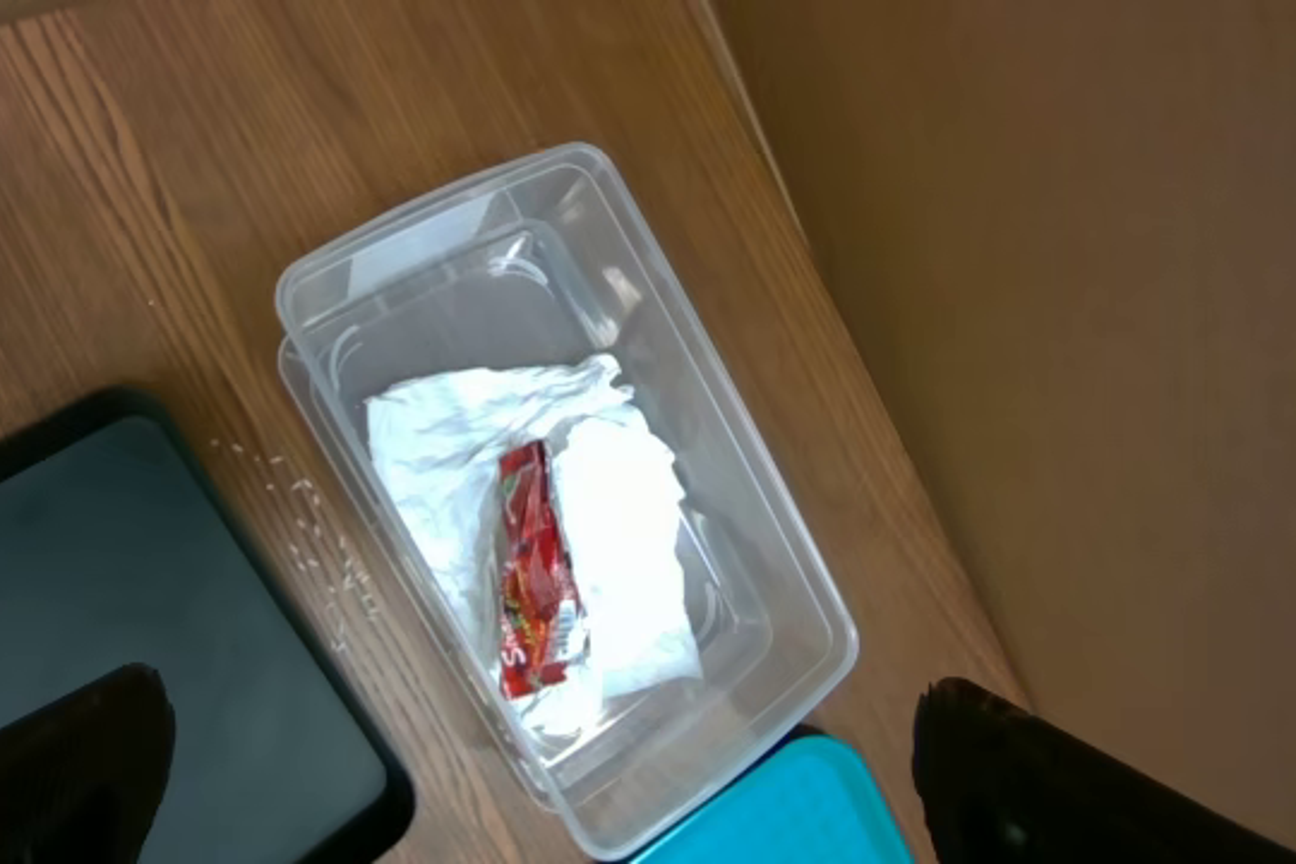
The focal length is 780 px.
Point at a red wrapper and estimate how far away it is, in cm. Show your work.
Pixel: (541, 603)
Edge pixels: (538, 442), (544, 687)
Size in the image = sqrt((544 - 538)^2 + (687 - 442)^2) = 245 px
Physical size: about 13.1 cm
Distance from the camera = focal length * physical size / size in the image = 780 * 13.1 / 245 = 41.7 cm
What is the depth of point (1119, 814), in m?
0.06
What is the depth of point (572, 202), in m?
0.43
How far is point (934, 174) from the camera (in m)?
0.47
